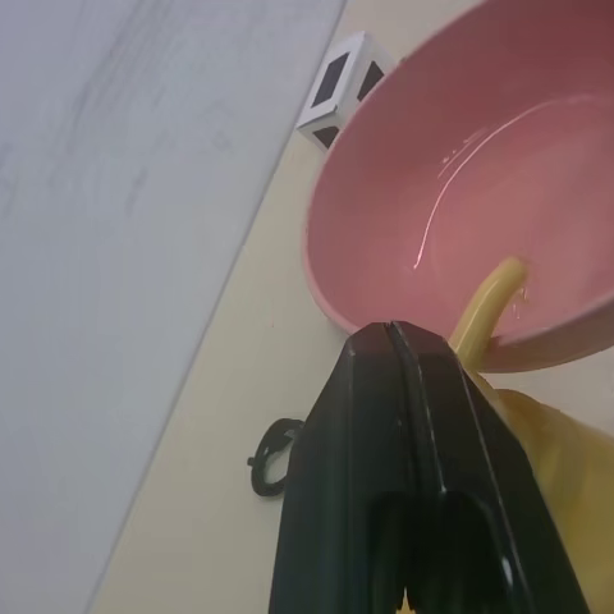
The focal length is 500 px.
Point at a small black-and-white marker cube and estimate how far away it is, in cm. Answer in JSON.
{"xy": [346, 83], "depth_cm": 49.0}
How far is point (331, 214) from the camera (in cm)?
19.7
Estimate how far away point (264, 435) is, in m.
0.43
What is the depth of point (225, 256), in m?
0.65
